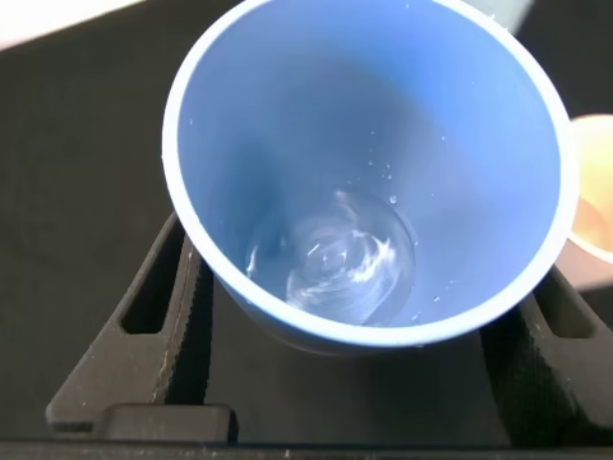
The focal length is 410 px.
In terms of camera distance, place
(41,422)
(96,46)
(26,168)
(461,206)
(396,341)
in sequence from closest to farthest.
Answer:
1. (396,341)
2. (461,206)
3. (41,422)
4. (26,168)
5. (96,46)

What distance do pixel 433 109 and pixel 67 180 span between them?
1.063 feet

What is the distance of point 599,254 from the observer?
19.6 centimetres

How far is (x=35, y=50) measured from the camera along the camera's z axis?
1.305ft

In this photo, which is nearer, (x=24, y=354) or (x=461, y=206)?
(x=461, y=206)

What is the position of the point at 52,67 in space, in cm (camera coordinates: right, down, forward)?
(-24.3, -15.6, 38.8)

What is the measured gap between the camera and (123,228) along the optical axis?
1.043ft

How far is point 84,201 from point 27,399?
0.489 feet

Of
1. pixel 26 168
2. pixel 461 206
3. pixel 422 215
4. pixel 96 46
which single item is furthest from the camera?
pixel 96 46

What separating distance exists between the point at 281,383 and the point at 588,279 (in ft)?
0.625

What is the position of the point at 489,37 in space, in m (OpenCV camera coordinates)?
(0.040, -0.042, 0.091)

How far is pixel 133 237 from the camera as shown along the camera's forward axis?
31.5 centimetres

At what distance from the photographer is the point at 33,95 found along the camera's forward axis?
0.377m

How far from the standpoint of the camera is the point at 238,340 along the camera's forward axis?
281 mm

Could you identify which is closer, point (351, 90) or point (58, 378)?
point (351, 90)

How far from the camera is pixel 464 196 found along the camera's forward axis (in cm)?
11.7

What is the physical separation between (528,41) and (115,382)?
1.317 ft

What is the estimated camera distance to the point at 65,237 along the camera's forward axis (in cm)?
32.0

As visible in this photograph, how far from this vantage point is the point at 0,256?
12.55 inches

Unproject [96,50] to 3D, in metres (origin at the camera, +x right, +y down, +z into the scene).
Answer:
(-0.202, -0.172, 0.390)

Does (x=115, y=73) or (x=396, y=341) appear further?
(x=115, y=73)

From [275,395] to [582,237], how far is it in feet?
0.722

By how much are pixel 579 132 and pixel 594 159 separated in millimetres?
31
